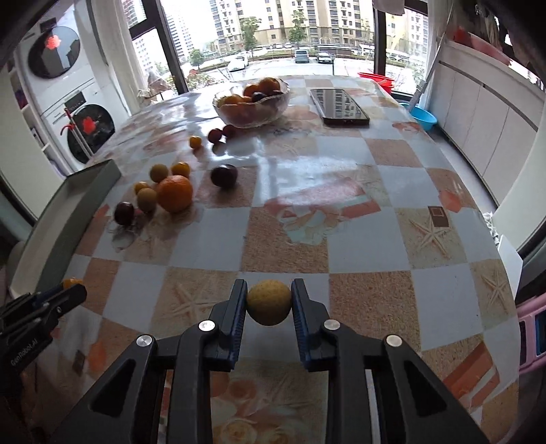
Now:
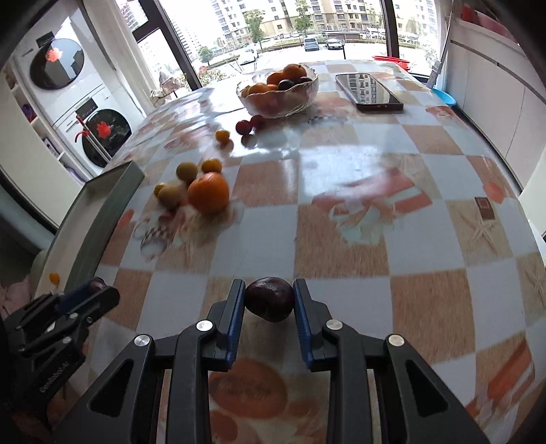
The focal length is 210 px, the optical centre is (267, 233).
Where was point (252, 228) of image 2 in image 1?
[208, 226]
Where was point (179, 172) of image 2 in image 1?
[152, 174]
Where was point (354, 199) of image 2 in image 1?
[303, 204]
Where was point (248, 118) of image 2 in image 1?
[221, 126]
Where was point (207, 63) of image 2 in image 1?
[197, 67]
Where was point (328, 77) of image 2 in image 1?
[303, 90]
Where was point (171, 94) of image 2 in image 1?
[158, 96]
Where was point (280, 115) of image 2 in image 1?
[250, 126]
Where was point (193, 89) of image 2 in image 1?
[179, 92]
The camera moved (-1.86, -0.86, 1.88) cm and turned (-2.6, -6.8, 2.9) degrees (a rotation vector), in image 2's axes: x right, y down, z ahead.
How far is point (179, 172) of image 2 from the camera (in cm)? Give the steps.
Same point in image 1: (152, 174)
Lens distortion: too large to triangulate
Depth ~ 22.1 cm
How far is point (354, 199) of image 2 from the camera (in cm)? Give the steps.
Same point in image 1: (303, 204)
Lens distortion: too large to triangulate
Depth ~ 15.8 cm
